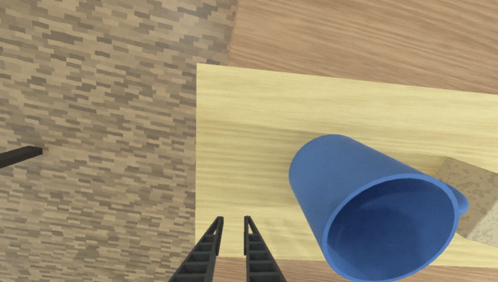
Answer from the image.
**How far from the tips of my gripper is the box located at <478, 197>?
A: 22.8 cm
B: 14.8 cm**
A

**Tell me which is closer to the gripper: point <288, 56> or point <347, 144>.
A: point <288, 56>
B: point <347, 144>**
B

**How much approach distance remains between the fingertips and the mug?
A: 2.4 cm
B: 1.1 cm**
A

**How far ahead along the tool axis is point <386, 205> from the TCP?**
2.5 cm.

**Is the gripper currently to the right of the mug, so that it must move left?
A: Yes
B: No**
B

